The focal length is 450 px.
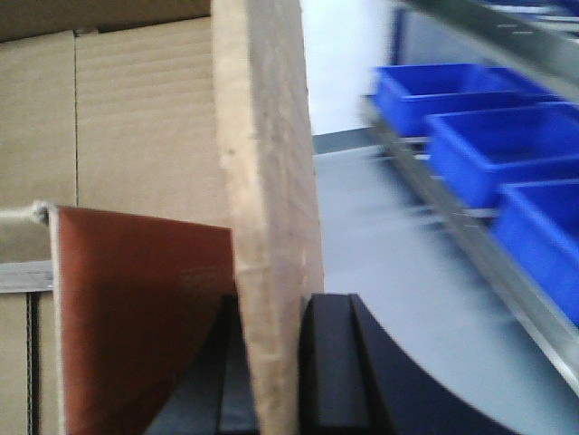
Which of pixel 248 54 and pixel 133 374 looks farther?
pixel 133 374

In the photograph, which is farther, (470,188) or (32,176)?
(470,188)

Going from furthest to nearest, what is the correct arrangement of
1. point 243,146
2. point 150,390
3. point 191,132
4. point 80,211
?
point 191,132 → point 150,390 → point 80,211 → point 243,146

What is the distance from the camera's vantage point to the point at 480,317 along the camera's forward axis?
1.080m

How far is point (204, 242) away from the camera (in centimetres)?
19.5

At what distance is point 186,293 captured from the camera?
179 millimetres

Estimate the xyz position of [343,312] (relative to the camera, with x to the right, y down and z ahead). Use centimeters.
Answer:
(1.2, 2.3, 9.8)

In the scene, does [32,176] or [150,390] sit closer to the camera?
[150,390]

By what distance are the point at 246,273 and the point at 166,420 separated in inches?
0.95

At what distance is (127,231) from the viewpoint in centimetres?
13.6

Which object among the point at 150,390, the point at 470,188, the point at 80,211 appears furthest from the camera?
the point at 470,188

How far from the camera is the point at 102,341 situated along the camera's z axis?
123 millimetres

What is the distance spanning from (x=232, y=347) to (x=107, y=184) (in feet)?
0.786

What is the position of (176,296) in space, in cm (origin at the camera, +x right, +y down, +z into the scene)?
(-4.2, 3.5, 16.9)

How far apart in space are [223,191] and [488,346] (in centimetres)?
97.4

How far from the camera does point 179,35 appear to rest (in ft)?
1.000

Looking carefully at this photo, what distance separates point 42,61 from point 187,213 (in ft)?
0.499

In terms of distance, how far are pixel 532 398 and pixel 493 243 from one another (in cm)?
35.7

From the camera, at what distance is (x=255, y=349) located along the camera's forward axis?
6.9cm

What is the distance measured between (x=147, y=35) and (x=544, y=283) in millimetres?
988

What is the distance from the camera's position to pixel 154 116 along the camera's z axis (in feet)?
0.982

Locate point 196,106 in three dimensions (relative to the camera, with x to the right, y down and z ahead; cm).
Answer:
(-6.1, -6.4, 29.7)

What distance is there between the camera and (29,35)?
314 mm
